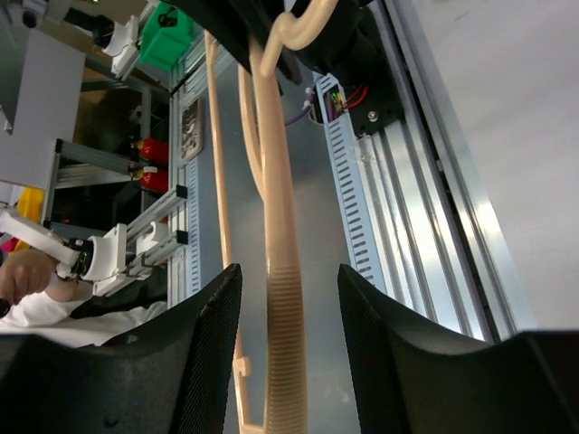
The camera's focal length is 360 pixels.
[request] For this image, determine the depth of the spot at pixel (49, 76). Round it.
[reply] It's roughly 84 inches from the lens.
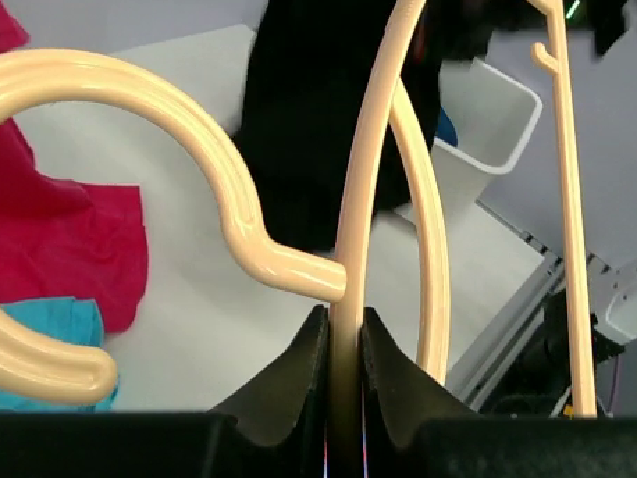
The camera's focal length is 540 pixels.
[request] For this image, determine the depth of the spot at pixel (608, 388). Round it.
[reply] It's roughly 27 inches from the lens.
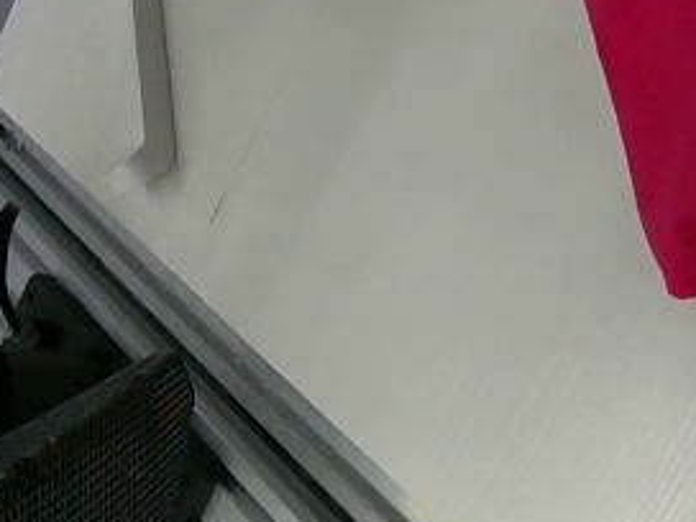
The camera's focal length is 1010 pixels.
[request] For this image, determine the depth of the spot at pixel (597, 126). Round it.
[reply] It's roughly 14 inches from the lens.
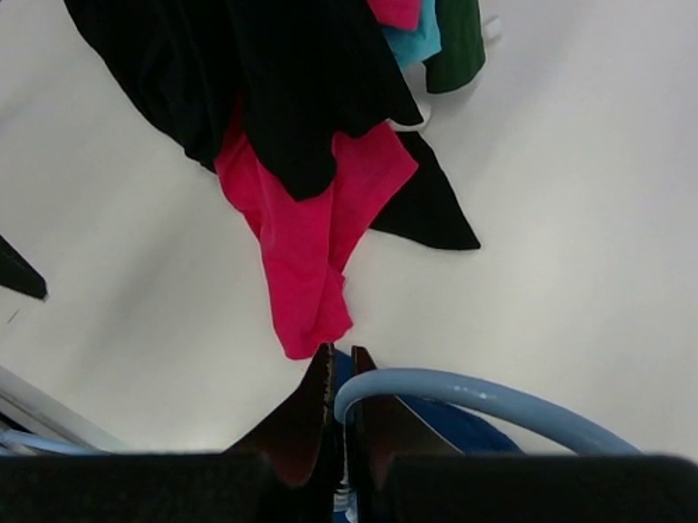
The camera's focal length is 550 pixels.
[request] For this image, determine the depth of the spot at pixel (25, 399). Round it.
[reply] It's roughly 19 inches from the lens.
